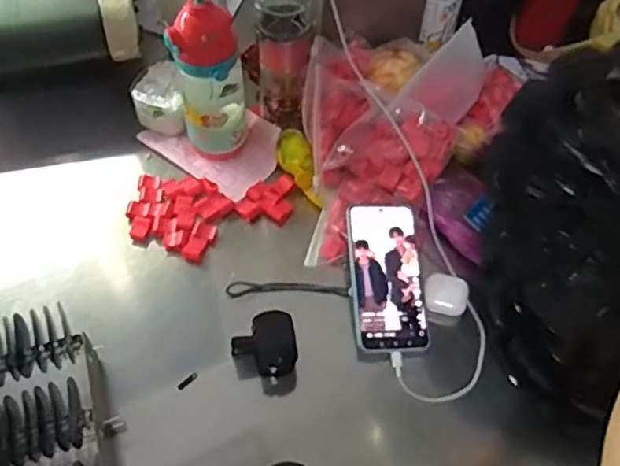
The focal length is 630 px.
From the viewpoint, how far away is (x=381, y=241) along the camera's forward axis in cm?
67.6

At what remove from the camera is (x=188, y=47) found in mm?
676

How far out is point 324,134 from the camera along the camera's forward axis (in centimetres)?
73.2

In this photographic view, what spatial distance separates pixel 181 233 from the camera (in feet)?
2.370

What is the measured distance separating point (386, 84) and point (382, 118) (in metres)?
0.067

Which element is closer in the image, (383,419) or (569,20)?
(569,20)

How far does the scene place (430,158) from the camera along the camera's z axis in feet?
2.384

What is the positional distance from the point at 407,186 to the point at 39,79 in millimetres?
502

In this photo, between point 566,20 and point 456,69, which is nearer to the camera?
point 456,69

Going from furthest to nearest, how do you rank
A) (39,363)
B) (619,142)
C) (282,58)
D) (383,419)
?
(383,419), (282,58), (619,142), (39,363)

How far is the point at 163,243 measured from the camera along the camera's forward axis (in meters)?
0.715

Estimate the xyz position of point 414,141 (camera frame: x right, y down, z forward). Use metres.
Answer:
(0.122, -0.107, 0.733)

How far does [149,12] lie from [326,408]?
2.621 feet

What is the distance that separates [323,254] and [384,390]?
625mm

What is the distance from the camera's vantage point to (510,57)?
0.913 m

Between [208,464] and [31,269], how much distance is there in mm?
432

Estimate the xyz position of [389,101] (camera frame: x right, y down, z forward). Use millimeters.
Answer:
(95, -156, 743)

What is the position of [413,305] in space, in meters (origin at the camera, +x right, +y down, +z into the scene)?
(0.108, 0.075, 0.657)

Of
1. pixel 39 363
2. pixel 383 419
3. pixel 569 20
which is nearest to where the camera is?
pixel 39 363

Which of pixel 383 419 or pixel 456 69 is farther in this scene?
pixel 383 419

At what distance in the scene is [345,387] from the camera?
1254mm

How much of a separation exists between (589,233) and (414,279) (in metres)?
0.200

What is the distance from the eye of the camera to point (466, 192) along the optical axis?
75.6cm
